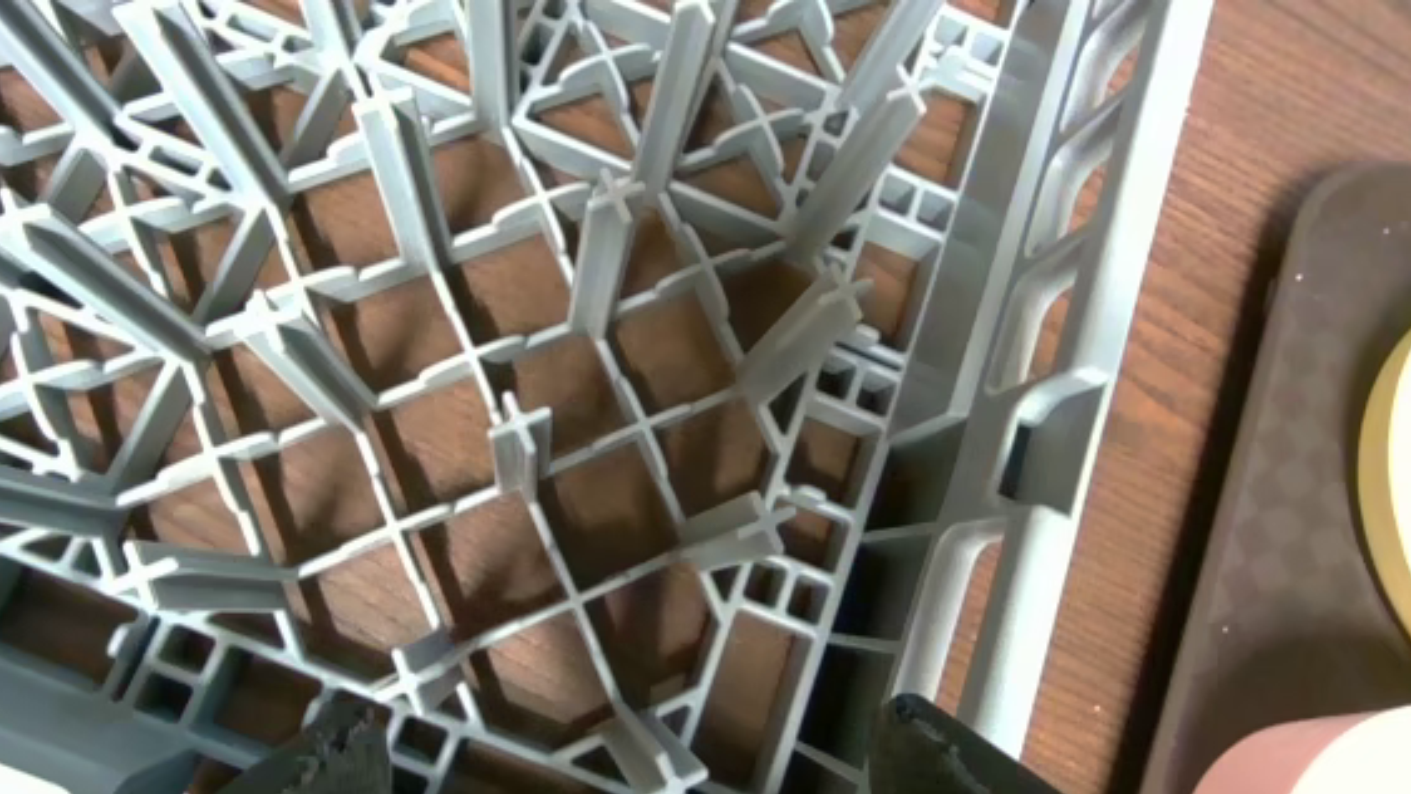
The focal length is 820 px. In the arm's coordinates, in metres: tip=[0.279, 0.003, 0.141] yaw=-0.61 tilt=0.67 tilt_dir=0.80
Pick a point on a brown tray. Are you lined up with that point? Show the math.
Brown tray: at (1299, 652)
Where the gripper would land if lowered straight down: (549, 669)
Offset right in the image ≈ 0.244 m
Offset up in the image ≈ 0.007 m
Image right, in the arm's axes = (cos(yaw), sin(yaw)) = (cos(-0.61), sin(-0.61)) = (0.820, -0.573)
Image up, in the arm's axes = (-sin(yaw), cos(yaw)) = (0.573, 0.820)
Move = offset right × image right + offset up × image up = 0.244 × (0.820, -0.573) + 0.007 × (0.573, 0.820) = (0.204, -0.134) m
Goal = tip + move = (0.279, 0.003) + (0.204, -0.134) = (0.483, -0.131) m
Length of the move = √(0.204² + (-0.134)²) = 0.244 m
Lined up (within 0.02 m)? 0.244 ≥ 0.02, so no
